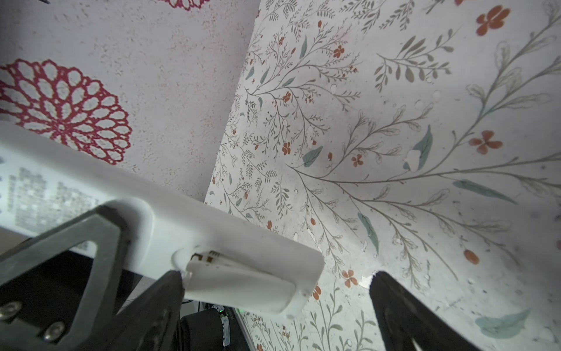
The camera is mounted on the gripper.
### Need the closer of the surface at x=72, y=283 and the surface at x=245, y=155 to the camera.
surface at x=72, y=283

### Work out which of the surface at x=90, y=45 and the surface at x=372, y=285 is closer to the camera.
surface at x=372, y=285

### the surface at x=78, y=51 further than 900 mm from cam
no

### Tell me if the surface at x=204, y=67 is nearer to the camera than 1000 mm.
yes

